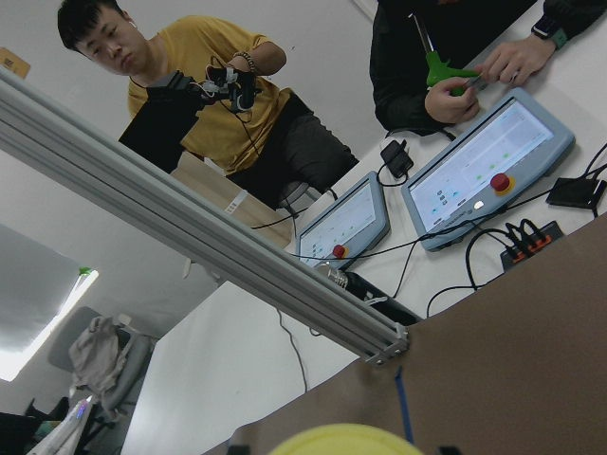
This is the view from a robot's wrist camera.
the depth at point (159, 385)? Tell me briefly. It's 58.5 inches away.
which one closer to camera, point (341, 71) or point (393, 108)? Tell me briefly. Point (393, 108) is the nearer one.
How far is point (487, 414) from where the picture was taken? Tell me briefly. Around 18.4 inches.
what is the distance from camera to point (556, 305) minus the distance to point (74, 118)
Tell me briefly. The gap is 2.8 inches.
